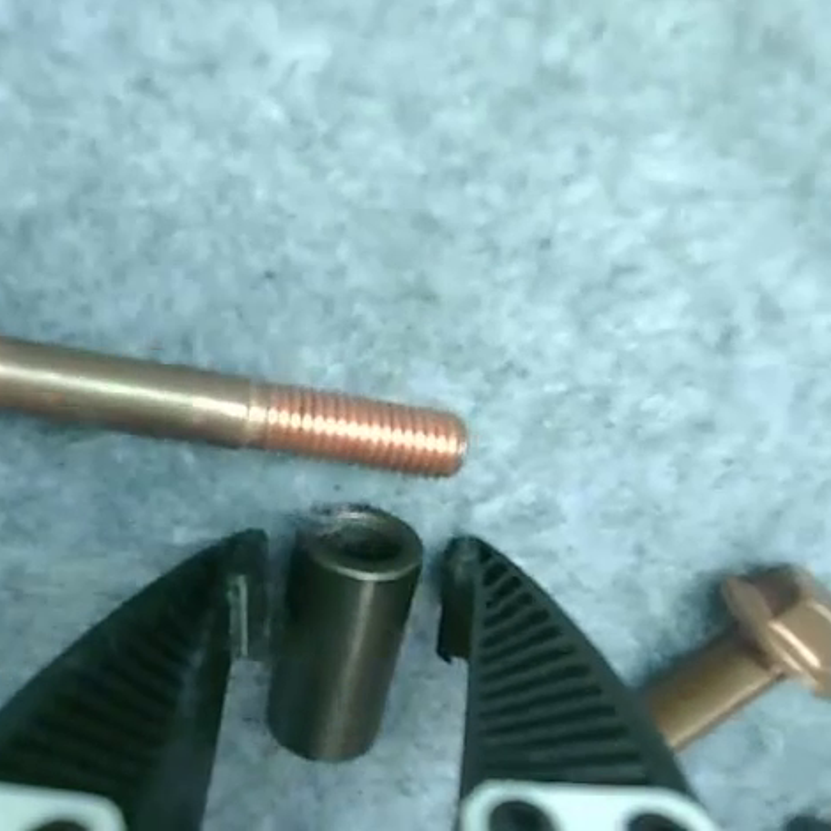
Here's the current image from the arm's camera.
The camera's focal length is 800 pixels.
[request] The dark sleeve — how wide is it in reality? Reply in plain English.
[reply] 0.017 m or so.
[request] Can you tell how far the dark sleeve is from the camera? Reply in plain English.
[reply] Depth: 0.107 m.
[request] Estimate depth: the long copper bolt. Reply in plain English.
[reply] Close to 0.101 m.
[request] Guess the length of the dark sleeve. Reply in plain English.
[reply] Roughly 0.037 m at its longest.
